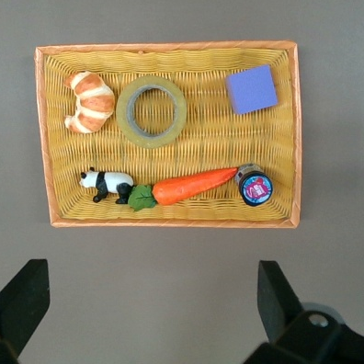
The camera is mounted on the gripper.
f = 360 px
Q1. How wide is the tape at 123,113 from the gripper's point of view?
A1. 109 millimetres

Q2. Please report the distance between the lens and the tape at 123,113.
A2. 552 millimetres

